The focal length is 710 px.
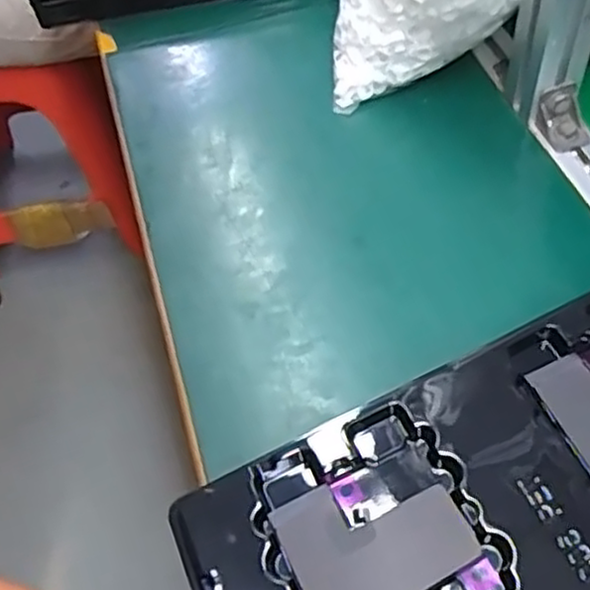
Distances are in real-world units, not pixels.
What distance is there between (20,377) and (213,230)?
996 mm

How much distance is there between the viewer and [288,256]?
0.481 meters

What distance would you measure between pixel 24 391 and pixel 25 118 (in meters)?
0.548

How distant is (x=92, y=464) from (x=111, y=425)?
0.076 meters

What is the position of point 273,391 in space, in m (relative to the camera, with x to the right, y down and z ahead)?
(-0.012, 0.056, 0.429)

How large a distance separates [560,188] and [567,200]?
0.039 feet

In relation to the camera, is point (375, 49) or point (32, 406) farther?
point (32, 406)

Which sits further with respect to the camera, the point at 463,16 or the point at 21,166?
the point at 21,166

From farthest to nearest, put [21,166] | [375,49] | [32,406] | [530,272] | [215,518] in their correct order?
[21,166] > [32,406] > [375,49] > [530,272] > [215,518]

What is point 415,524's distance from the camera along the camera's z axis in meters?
0.322

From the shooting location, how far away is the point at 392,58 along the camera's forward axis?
0.523 meters

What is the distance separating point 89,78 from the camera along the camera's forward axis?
106.9 centimetres

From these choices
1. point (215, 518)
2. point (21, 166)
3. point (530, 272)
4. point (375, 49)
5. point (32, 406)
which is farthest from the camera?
point (21, 166)

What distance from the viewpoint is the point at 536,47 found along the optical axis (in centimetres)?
48.2

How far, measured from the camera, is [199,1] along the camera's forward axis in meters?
0.637

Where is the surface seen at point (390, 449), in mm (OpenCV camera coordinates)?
(45, 73, 343)

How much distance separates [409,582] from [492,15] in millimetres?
372

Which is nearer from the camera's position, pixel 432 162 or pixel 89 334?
pixel 432 162

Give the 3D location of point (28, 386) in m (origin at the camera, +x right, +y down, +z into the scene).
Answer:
(-0.492, 0.166, 1.369)

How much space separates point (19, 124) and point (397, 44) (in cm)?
115.9

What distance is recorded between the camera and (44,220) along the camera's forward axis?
4.194 feet

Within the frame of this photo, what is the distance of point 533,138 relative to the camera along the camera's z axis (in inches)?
20.82

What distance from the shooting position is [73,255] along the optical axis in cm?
133.2
